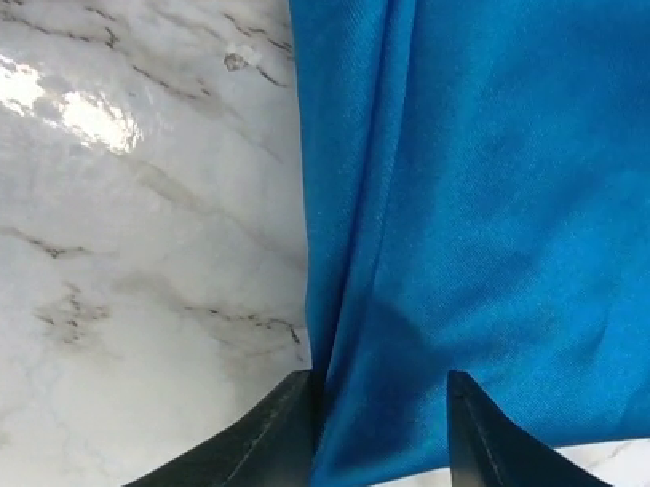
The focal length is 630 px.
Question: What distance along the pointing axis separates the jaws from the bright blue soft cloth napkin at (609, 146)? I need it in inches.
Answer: 2.0 in from the fingertips.

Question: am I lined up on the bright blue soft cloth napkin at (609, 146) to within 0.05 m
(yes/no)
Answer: No

